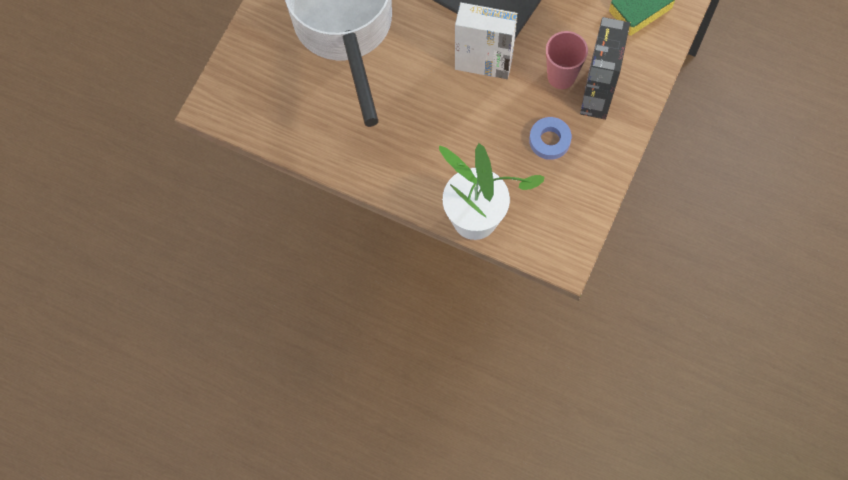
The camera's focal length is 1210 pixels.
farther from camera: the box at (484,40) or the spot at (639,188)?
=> the spot at (639,188)
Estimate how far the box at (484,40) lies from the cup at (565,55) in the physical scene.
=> 16 cm
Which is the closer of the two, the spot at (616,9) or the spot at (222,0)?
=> the spot at (616,9)
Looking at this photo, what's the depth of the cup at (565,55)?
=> 194 cm
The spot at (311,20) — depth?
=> 200 cm
